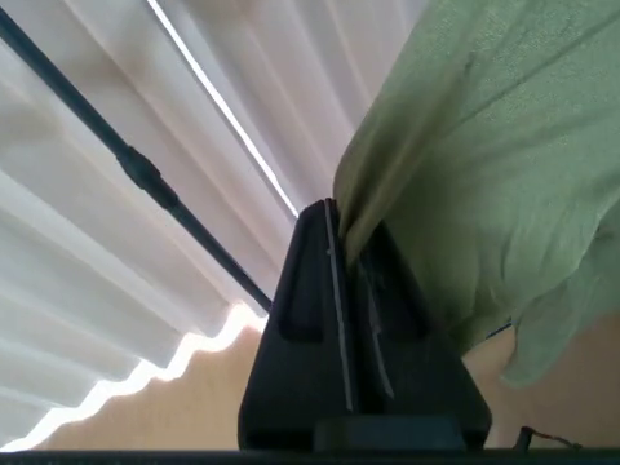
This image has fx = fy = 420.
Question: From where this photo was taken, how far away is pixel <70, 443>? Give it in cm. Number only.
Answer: 129.4

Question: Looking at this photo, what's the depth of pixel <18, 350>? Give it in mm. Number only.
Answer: 1088

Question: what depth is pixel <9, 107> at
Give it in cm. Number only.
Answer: 68.0

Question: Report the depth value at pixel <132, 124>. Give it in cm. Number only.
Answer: 77.0

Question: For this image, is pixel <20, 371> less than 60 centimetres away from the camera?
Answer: No.

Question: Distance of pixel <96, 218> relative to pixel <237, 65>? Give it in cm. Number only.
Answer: 43.9

